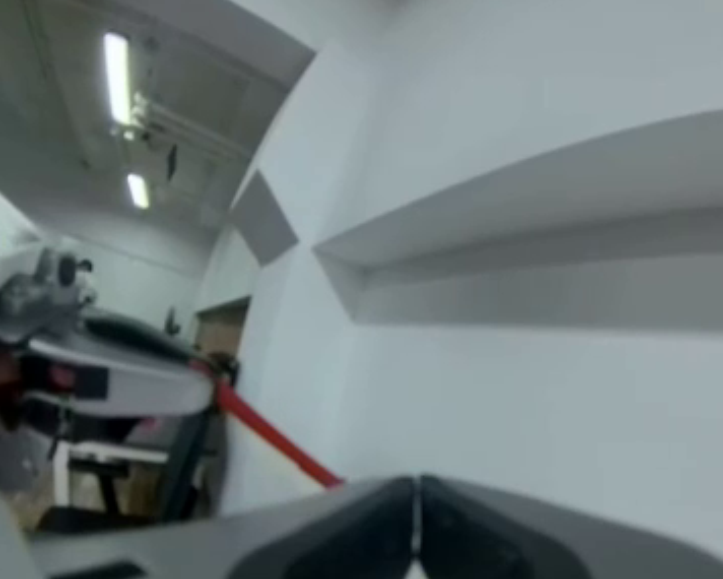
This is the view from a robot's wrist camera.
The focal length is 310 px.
1. I'd like the distance from the camera to the point at (x=640, y=362). Roughly is fine.
248 mm
2. Work out whether the point at (x=193, y=401) or the point at (x=567, y=110) is the more distant one.
the point at (x=567, y=110)
3. Camera-wise, the point at (x=510, y=476) or the point at (x=275, y=100), which is closer?
the point at (x=510, y=476)
4. I'd like the distance from the camera to the point at (x=179, y=189). Roughly is fine.
4619 mm
5. Q: distance between the point at (x=510, y=476) and the point at (x=640, y=362)? Roughly is fine.
222 mm
6. what is distance of the point at (x=242, y=131) to the camera
Roughly is fine.
2921 mm
7. dist the point at (x=193, y=401) to the point at (x=275, y=100)? Roughly is fine.
2921 mm
